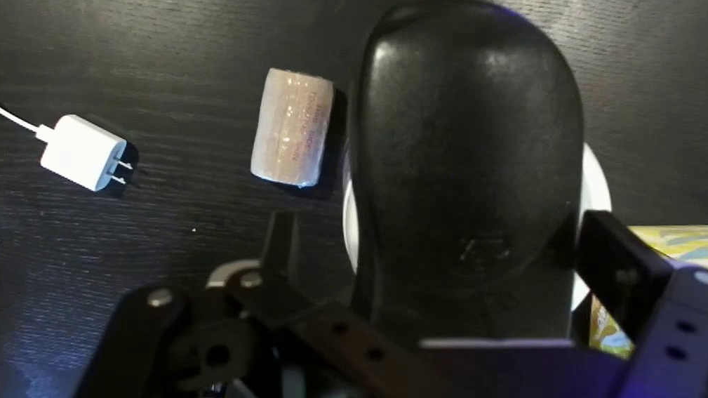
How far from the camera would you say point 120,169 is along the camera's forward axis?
40.1 cm

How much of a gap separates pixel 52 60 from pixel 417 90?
34.7 cm

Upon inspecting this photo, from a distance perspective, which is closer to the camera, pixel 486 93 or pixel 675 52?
pixel 486 93

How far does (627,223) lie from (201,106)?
0.359m

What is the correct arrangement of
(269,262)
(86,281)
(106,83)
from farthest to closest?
1. (86,281)
2. (106,83)
3. (269,262)

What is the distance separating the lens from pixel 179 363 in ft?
0.352

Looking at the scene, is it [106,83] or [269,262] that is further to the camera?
[106,83]

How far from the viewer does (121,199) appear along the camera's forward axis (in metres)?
0.407

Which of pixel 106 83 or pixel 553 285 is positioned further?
pixel 106 83

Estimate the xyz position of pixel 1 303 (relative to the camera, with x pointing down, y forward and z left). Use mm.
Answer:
(86, 420, 289)

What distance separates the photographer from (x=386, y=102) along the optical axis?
153 mm

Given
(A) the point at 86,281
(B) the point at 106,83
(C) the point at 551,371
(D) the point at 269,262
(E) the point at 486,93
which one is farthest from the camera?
(A) the point at 86,281

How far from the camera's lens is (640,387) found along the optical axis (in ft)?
0.253

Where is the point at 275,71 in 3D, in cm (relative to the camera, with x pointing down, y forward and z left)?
(-8.9, 35.6, 5.5)

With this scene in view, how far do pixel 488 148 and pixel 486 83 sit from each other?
0.019 m

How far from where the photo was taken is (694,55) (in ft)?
1.336

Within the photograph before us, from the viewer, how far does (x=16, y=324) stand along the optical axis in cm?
42.4

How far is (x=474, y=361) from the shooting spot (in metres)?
0.094

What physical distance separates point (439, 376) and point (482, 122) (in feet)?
0.302

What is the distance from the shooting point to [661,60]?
1.335ft

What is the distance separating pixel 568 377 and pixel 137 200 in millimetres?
382

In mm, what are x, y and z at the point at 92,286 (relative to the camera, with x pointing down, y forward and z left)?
(72, 421, 215)

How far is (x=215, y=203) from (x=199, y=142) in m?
0.050
